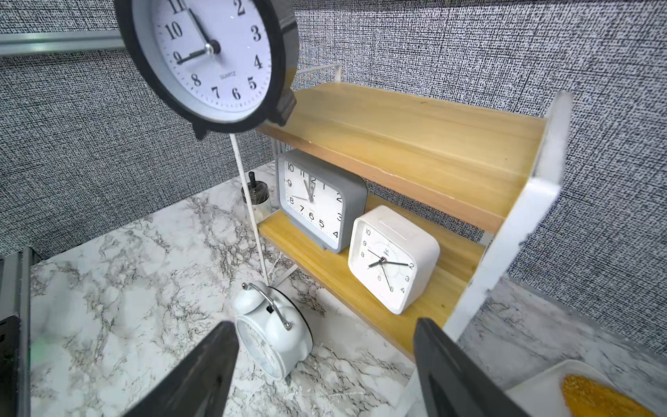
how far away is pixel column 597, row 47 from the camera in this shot about 12.7 inches
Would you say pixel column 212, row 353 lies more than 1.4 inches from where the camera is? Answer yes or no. yes
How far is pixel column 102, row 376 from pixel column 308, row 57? about 31.9 inches
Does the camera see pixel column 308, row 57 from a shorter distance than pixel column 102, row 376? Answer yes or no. no
